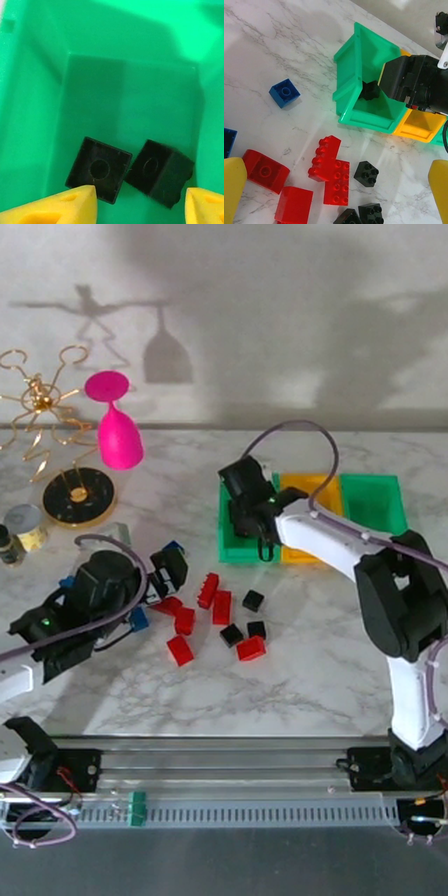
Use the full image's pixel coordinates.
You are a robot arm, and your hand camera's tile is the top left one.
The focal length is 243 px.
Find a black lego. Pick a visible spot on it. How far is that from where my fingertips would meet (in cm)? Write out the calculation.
Where the fingertips would meet: pixel (141, 199), depth ≈ 9.3 cm
Black lego: pixel (160, 172), depth ≈ 13.9 cm
Ahead = object depth − fingertip depth = 13.9 − 9.3 = 4.6 cm
Right of the fingertips ≈ 1.1 cm
Down from the fingertips ≈ 0.2 cm
Distance = √(ahead² + right² + down²) = √(4.6² + 1.1² + 0.2²) = 4.7 cm
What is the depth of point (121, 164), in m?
0.15
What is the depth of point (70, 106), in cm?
17.7
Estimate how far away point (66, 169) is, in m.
0.17
